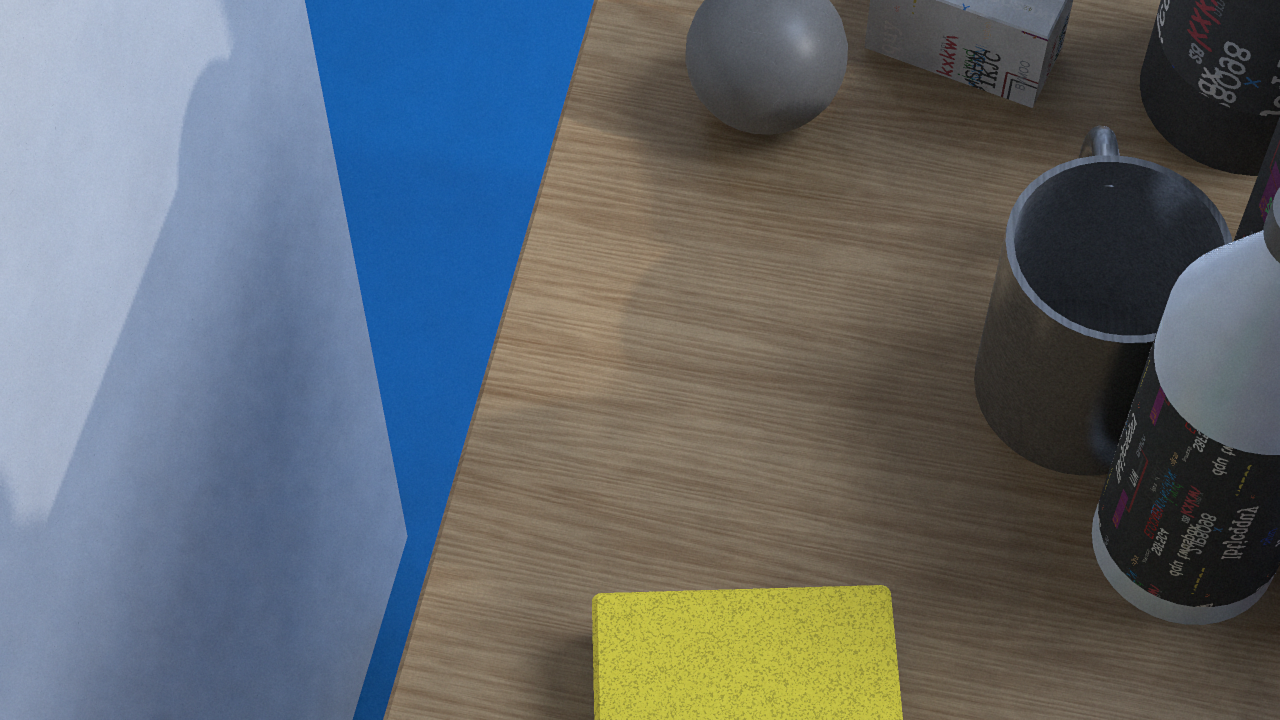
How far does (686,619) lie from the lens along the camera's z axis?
82.3 cm

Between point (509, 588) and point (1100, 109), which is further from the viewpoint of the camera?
point (1100, 109)

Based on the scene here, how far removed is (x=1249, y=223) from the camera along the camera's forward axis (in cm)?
90.3

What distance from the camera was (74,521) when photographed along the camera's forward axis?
41.82 inches

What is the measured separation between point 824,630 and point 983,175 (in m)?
0.238

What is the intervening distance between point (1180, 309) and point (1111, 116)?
0.828 feet

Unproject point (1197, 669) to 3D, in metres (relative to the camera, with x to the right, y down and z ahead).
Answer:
(0.203, 0.113, 0.849)

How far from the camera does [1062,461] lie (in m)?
0.885

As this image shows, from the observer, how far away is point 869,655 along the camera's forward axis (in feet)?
2.677

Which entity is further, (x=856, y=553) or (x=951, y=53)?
(x=951, y=53)

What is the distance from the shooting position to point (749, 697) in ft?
2.650

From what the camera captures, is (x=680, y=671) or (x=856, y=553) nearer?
(x=680, y=671)

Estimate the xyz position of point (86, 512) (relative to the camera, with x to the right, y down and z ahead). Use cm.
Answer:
(-25.5, 7.0, 107.6)

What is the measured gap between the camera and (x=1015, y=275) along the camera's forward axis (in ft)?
2.708

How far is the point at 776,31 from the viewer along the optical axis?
0.925 meters

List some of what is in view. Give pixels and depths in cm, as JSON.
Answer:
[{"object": "mug", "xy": [1096, 276], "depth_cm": 91.4}]

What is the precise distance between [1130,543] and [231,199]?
55.9 centimetres

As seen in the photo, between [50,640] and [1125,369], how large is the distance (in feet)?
1.683
